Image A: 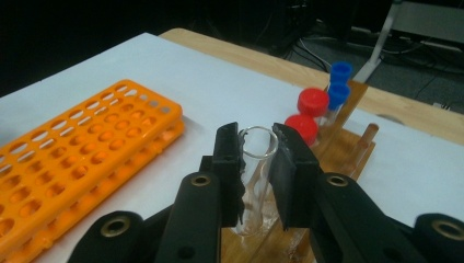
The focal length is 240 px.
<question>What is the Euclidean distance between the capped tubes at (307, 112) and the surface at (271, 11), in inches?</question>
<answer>58.3in.</answer>
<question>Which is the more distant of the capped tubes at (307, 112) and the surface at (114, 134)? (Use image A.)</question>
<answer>The surface at (114, 134).</answer>
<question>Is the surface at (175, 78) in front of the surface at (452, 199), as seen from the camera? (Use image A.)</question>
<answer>No.</answer>
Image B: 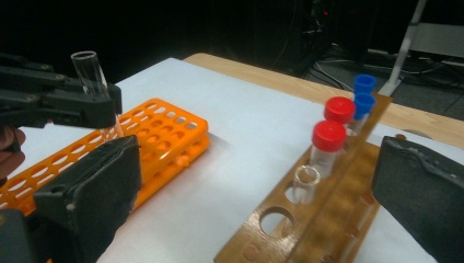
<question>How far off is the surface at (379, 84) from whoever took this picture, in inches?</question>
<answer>61.7in.</answer>
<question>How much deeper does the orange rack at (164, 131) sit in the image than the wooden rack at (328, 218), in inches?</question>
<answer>3.4in.</answer>
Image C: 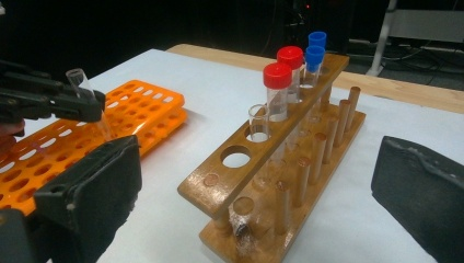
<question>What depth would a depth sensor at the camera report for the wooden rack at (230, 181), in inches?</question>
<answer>6.3in.</answer>
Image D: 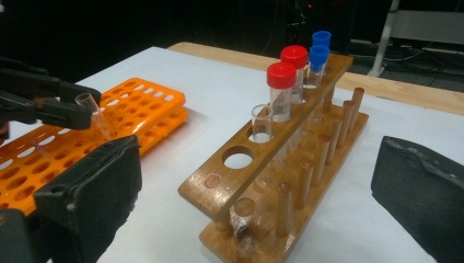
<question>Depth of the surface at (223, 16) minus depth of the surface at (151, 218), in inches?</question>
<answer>50.7in.</answer>
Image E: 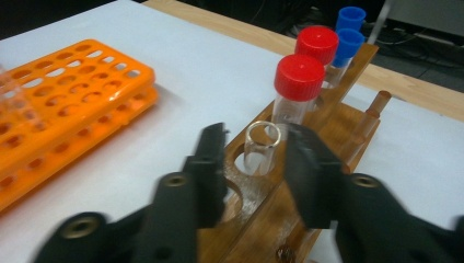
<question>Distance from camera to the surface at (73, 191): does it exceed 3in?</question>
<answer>Yes.</answer>
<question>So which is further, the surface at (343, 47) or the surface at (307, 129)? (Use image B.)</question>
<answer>The surface at (343, 47).</answer>
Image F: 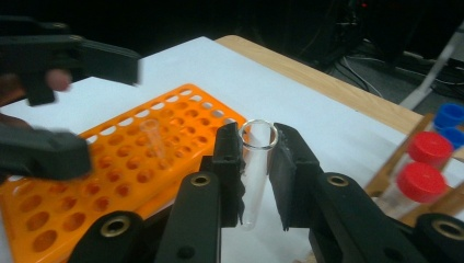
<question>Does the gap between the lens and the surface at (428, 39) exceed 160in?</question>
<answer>No.</answer>
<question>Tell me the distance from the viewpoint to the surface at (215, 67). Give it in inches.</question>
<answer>18.9in.</answer>
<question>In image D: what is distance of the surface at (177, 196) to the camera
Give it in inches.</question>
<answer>10.1in.</answer>
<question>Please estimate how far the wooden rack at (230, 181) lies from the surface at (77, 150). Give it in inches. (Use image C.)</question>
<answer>7.9in.</answer>
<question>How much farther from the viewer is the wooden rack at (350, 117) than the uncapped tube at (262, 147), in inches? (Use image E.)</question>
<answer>6.2in.</answer>
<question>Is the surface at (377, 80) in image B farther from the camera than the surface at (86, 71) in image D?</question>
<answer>Yes.</answer>
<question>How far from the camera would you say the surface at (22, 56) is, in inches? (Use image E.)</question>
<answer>14.1in.</answer>
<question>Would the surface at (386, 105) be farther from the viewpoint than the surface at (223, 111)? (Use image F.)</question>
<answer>Yes.</answer>
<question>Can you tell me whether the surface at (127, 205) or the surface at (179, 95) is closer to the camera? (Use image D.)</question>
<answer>The surface at (127, 205).</answer>
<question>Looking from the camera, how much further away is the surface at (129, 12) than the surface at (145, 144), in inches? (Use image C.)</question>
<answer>35.9in.</answer>
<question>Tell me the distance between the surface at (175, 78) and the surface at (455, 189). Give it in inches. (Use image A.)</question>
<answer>16.4in.</answer>
